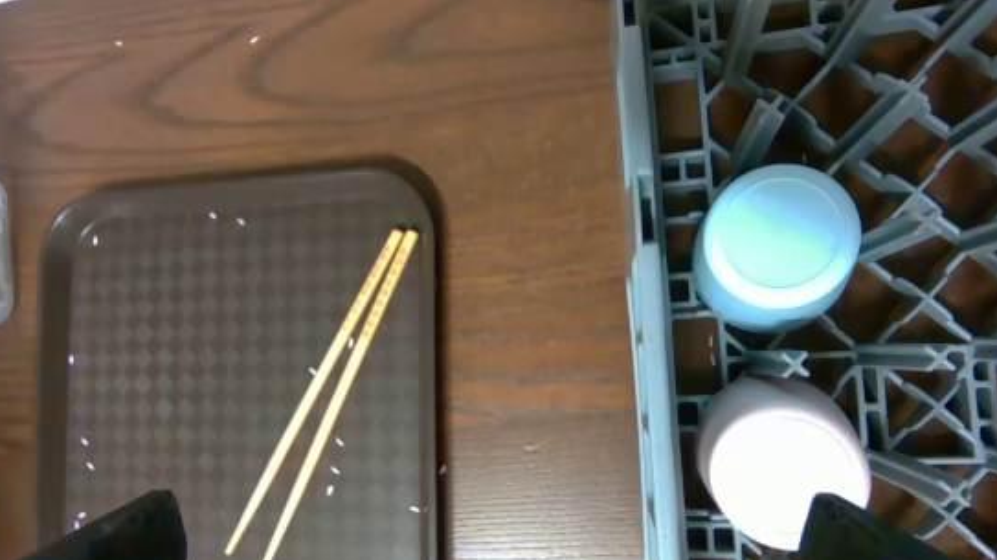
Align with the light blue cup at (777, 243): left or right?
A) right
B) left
A)

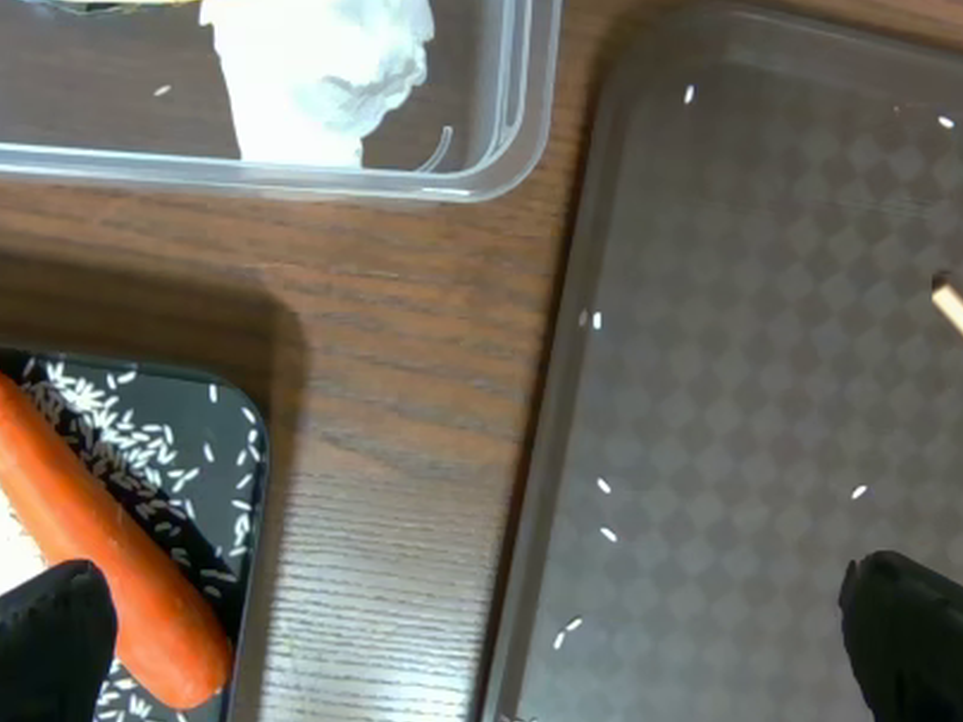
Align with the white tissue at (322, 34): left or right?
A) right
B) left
B)

